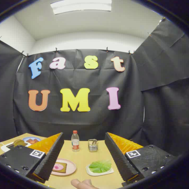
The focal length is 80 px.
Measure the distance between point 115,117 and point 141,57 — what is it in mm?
1028

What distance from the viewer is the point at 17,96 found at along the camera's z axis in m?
0.775

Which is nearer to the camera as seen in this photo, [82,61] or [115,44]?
[82,61]

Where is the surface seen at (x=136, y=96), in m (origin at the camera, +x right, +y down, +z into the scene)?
(0.569, 0.035, 1.032)

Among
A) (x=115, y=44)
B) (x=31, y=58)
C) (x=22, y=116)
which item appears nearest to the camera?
(x=22, y=116)

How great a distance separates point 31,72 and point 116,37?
177.4cm

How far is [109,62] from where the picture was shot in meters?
1.147

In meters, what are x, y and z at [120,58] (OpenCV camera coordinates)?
(0.417, -0.639, 1.166)

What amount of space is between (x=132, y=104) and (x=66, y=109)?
2.749 ft

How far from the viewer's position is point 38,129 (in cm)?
79.1

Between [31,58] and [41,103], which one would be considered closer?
[41,103]

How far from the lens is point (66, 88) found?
3.302ft

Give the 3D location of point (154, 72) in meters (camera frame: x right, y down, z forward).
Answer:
(0.731, -0.304, 0.792)

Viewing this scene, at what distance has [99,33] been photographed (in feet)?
4.363

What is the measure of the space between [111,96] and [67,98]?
0.533 metres

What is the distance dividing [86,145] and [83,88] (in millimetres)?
741

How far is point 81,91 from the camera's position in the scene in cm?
102.6

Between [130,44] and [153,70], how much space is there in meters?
0.955

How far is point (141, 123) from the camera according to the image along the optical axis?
96.2cm

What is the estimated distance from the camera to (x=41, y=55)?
40.66 inches

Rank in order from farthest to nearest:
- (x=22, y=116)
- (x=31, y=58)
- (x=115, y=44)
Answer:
(x=115, y=44)
(x=31, y=58)
(x=22, y=116)

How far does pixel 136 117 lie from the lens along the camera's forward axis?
0.991m
